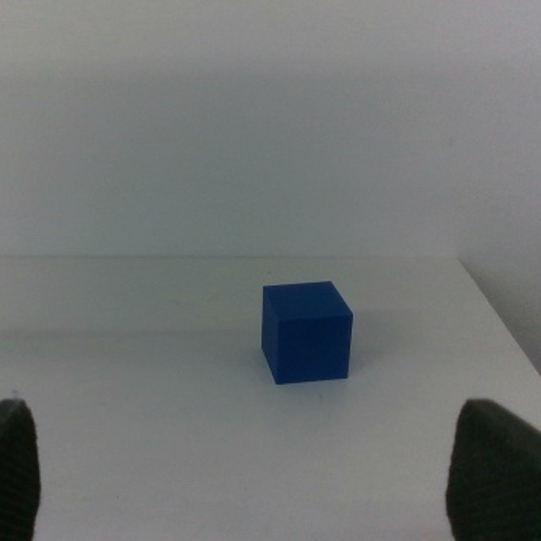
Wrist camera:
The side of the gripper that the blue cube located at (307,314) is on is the right.
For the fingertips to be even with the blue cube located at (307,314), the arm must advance 30.3 cm.
